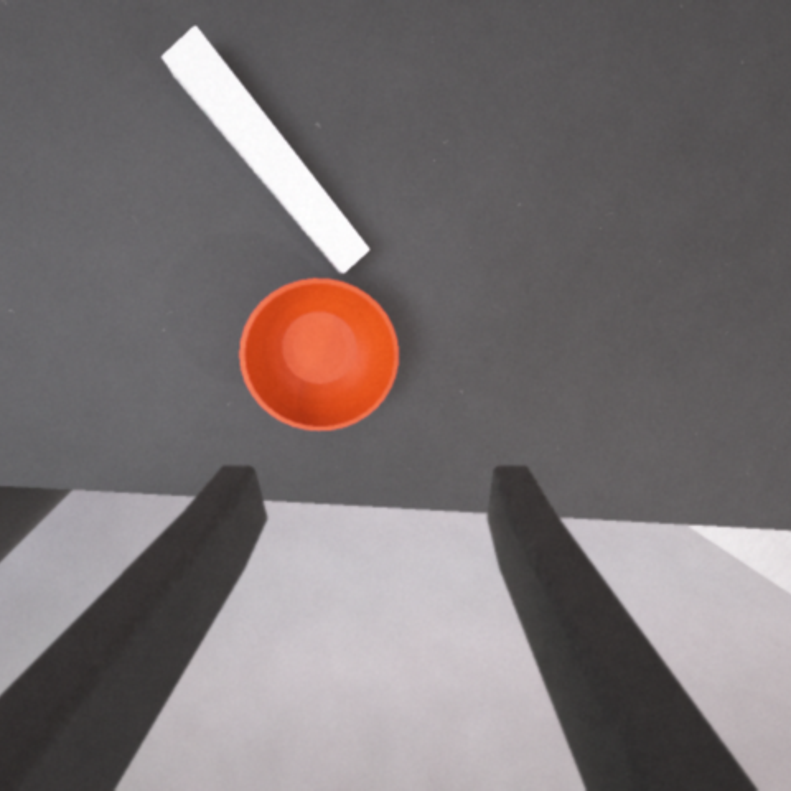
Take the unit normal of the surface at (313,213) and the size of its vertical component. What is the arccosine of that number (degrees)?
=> ~0°
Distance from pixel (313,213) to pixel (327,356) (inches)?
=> ~4 inches
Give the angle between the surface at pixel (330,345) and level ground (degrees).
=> ~0°
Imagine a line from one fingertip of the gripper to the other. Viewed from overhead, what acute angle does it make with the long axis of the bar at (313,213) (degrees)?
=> ~51°
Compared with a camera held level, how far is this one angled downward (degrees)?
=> ~66°
